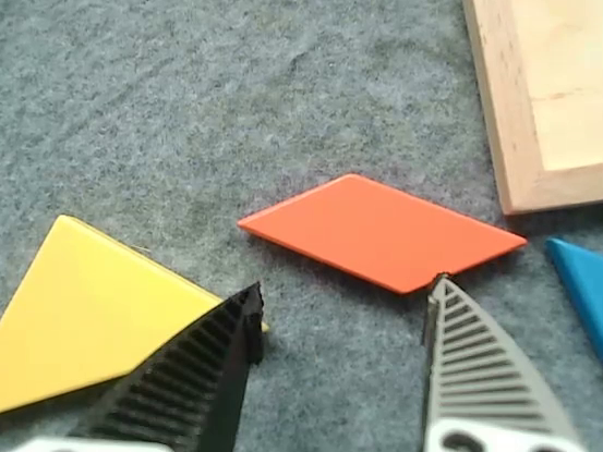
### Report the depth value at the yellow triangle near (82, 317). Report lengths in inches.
roughly 5.2in

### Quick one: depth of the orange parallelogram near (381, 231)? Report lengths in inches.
roughly 5.1in

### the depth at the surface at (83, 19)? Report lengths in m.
roughly 0.152m

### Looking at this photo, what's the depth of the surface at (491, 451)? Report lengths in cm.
roughly 7.0cm

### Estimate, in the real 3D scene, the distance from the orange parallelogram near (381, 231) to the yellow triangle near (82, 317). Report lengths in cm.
roughly 8.3cm

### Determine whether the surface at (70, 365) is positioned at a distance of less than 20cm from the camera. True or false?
true

